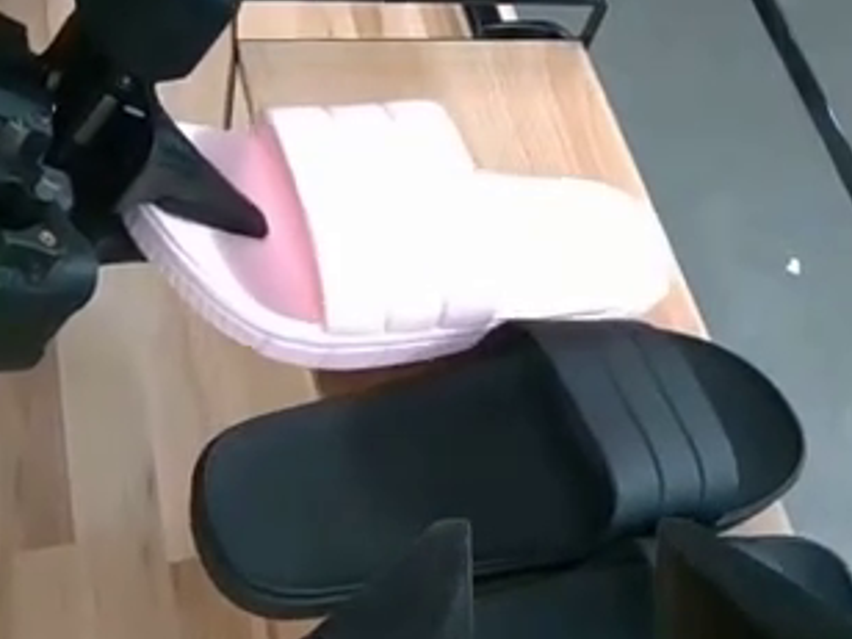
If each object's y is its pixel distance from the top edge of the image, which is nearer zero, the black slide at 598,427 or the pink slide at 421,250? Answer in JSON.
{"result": "the pink slide"}
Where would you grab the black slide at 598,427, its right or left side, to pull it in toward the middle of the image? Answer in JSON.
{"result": "left"}
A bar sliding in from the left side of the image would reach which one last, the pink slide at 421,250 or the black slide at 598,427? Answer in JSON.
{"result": "the black slide"}
